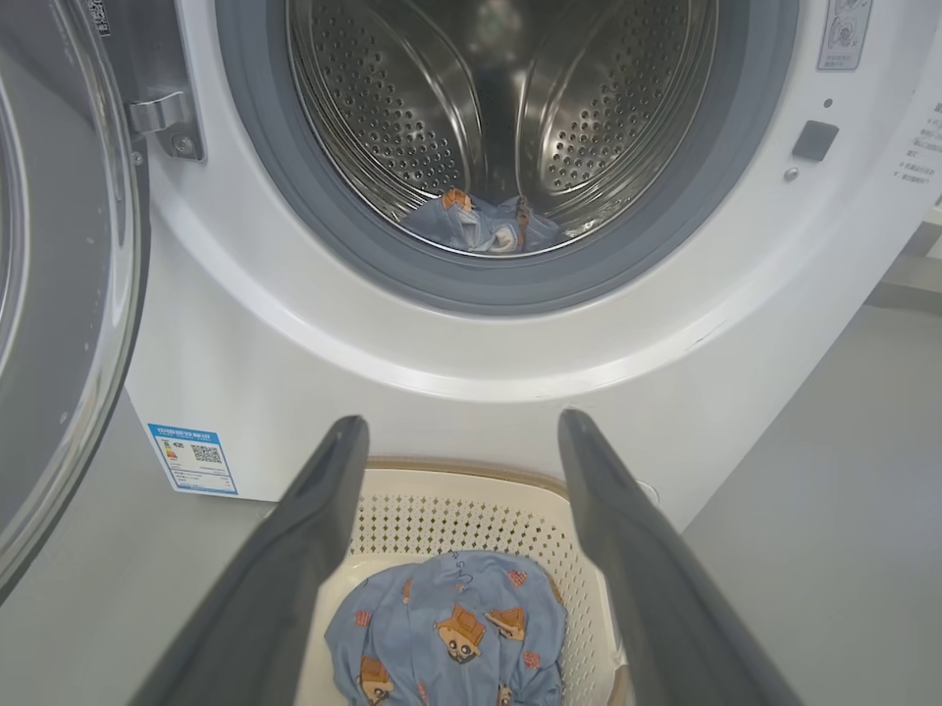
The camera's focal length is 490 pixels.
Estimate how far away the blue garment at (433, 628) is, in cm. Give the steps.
True size ≈ 21.0 cm
Opposite edges: (328, 628), (564, 628)
Size in pixels = 564 - 328 = 236 px
Depth = focal length * true size / size in pixels = 490 * 21.0 / 236 = 43.6 cm
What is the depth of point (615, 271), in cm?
34.9
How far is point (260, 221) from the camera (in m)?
0.32
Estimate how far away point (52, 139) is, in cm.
20.1
